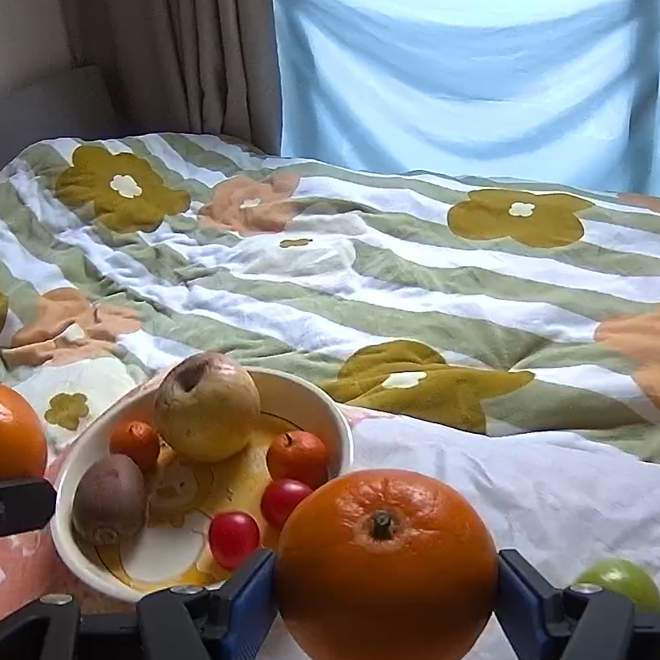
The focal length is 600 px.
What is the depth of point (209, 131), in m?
1.52
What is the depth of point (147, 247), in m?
1.12
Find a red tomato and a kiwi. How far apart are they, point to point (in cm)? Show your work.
Red tomato: pixel (233, 532), depth ≈ 32.3 cm
Kiwi: pixel (108, 510), depth ≈ 33.4 cm
Difference across the image ≈ 8.3 cm
Depth difference = 33.4 − 32.3 = 1.1 cm
Distance = √(difference across the image² + depth difference²) = √(8.3² + 1.1²) = 8.4 cm
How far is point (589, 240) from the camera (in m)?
0.98
